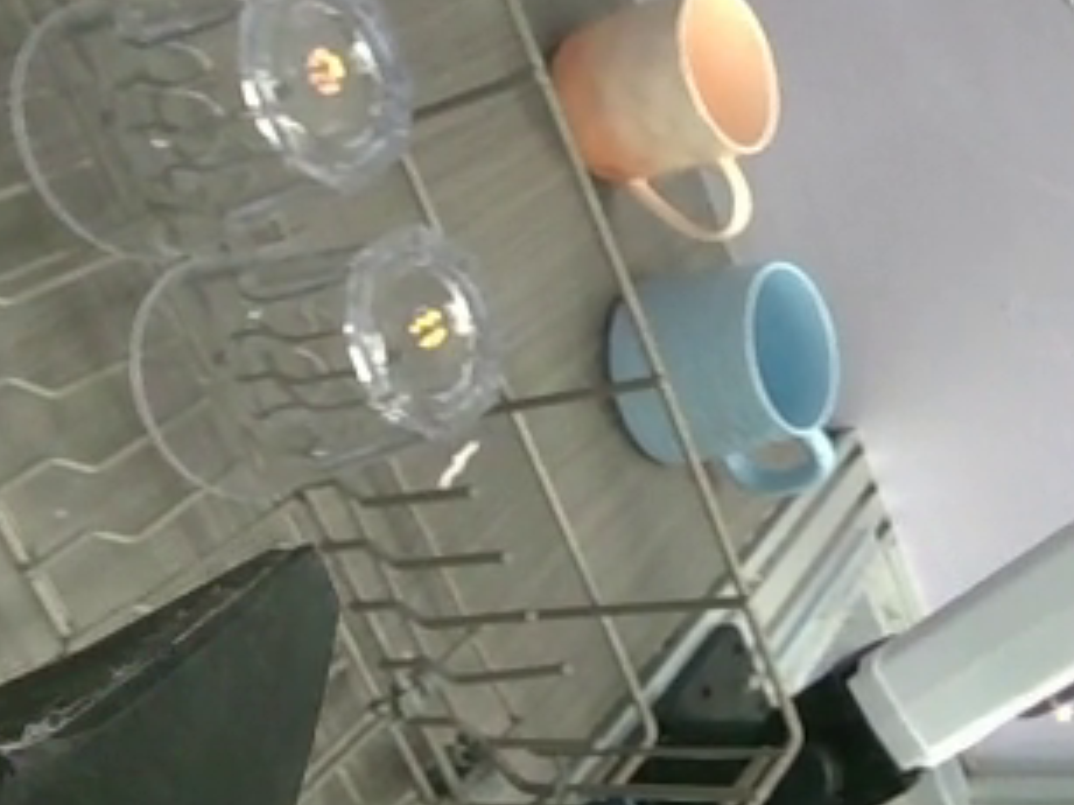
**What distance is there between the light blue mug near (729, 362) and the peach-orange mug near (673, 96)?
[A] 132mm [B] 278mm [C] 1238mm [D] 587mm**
[A]

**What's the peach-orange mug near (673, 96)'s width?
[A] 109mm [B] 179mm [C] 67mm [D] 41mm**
[A]

